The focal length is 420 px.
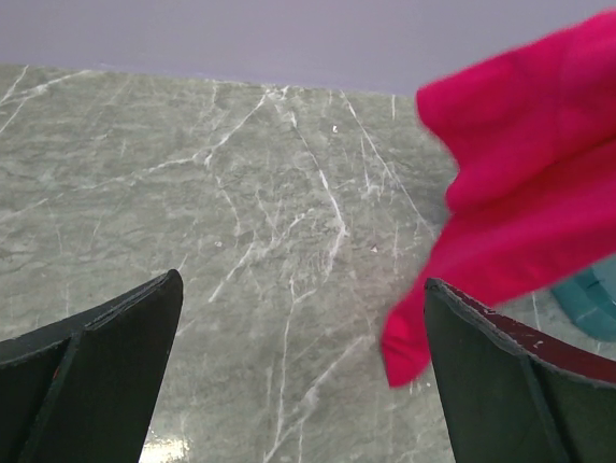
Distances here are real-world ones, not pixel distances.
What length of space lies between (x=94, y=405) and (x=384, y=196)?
1.575ft

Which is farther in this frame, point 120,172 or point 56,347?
point 120,172

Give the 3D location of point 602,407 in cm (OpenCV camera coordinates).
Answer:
(3.9, 2.3, 5.4)

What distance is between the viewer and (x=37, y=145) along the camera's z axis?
0.459m

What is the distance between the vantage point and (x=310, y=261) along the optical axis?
460mm

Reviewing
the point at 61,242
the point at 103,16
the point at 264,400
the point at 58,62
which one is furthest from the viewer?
the point at 58,62

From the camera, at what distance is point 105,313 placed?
0.104 metres

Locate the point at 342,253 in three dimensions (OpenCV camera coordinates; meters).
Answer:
(0.039, 0.025, 0.476)

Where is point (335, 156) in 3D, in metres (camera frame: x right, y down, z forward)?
(0.038, -0.100, 0.563)

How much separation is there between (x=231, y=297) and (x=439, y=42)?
0.483 metres

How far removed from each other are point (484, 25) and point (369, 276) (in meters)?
0.425

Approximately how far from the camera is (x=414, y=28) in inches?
23.31

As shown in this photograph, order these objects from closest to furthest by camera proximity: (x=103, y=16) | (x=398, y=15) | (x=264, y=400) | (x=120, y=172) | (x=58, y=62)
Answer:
(x=264, y=400)
(x=120, y=172)
(x=103, y=16)
(x=58, y=62)
(x=398, y=15)

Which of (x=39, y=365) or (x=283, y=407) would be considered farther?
(x=283, y=407)

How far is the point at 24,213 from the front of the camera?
1.349 feet

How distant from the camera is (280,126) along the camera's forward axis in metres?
0.571

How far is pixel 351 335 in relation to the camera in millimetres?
421

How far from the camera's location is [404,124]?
0.641 m

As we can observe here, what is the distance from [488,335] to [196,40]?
559 mm

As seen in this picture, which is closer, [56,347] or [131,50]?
[56,347]

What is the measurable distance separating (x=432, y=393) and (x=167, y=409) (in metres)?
0.246

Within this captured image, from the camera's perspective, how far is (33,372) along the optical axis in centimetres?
7.4

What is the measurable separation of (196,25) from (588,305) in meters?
0.574
